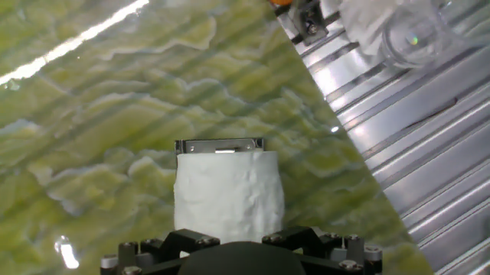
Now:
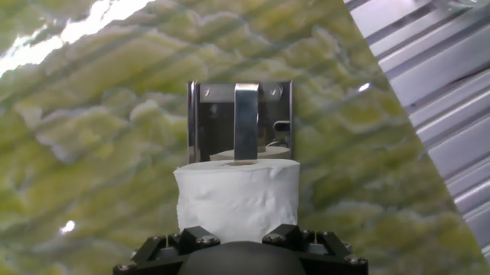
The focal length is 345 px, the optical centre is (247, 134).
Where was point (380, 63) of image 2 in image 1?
[338, 116]
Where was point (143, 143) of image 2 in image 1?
[140, 194]
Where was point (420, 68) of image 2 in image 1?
[373, 120]
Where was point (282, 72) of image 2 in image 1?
[257, 127]
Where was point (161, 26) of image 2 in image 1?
[153, 92]
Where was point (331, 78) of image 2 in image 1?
[298, 131]
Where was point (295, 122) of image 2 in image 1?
hidden
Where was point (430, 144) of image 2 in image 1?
[385, 185]
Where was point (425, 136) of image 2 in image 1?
[380, 177]
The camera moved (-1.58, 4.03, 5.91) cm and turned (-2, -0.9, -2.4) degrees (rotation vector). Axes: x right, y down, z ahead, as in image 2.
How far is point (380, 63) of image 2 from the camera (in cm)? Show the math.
Same point in image 1: (338, 116)
Lens distortion: small
Corrected for the turn = (338, 116) rotated by (2, 0.9, 2.4) degrees = (345, 108)
Parallax in y = 108 - 63 = 45 px
Pixels from centre = 108 - 134 = -26 px
Depth = (focal length * move down - pixels from centre * move ahead) / parallax = (345 * 4.03 - (-26) * 5.91) / 45 = (1390.35 - (-153.66)) / 45 = 1544.01 / 45 = 34.3 cm
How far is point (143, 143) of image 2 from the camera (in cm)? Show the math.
Same point in image 1: (140, 194)
Lens distortion: small
Corrected for the turn = (140, 194) rotated by (2, 0.9, 2.4) degrees = (144, 177)
Parallax in y = 177 - 143 = 34 px
Pixels from centre = 177 - 134 = 43 px
Depth = (focal length * move down - pixels from centre * move ahead) / parallax = (345 * 4.03 - 43 * 5.91) / 34 = (1390.35 - 254.13) / 34 = 1136.22 / 34 = 33.4 cm
